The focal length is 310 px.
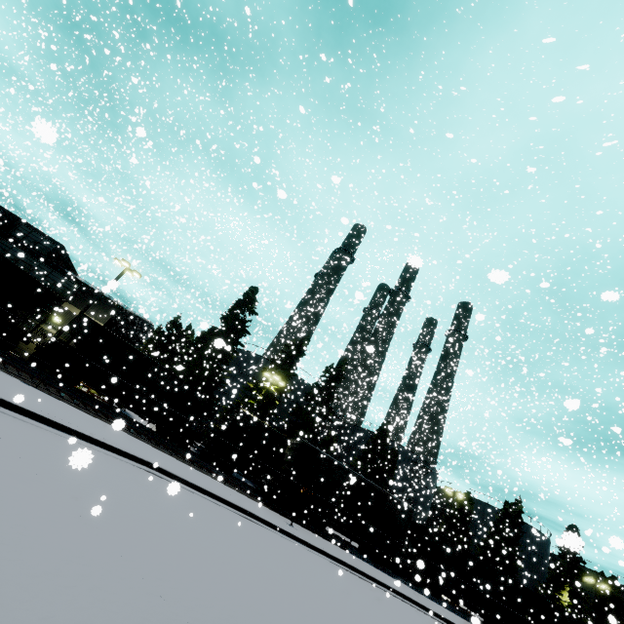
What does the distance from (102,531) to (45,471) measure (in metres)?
2.21

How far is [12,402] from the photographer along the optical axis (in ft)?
28.7

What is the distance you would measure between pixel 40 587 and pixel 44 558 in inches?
24.4

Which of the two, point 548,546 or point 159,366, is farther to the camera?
point 548,546

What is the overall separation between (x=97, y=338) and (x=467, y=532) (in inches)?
1863

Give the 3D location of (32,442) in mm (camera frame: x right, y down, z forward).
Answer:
(-6718, 3131, 7504)

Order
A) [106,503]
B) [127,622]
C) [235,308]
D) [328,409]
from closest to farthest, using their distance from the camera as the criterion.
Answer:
1. [127,622]
2. [106,503]
3. [328,409]
4. [235,308]

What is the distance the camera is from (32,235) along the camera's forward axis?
31953 millimetres

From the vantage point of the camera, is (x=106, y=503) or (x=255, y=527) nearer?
(x=106, y=503)

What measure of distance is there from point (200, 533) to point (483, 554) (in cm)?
4748

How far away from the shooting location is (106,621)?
10.8 ft

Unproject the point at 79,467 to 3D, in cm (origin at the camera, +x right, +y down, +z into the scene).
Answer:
(-202, 135, 271)

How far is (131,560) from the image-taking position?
4797 mm

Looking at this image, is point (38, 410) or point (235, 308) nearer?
point (38, 410)

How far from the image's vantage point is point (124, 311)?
31031 millimetres

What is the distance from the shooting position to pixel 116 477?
869 centimetres

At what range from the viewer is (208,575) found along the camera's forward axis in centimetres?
587

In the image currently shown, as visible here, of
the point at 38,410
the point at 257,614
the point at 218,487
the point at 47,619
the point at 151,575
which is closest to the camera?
the point at 47,619

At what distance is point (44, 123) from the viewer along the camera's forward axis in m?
2.04

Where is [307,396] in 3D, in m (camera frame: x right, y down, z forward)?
(-0.51, 9.87, 36.53)

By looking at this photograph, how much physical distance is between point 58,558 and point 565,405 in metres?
5.99

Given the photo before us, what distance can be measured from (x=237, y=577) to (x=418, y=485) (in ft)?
147

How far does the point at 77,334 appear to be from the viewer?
20.4 metres
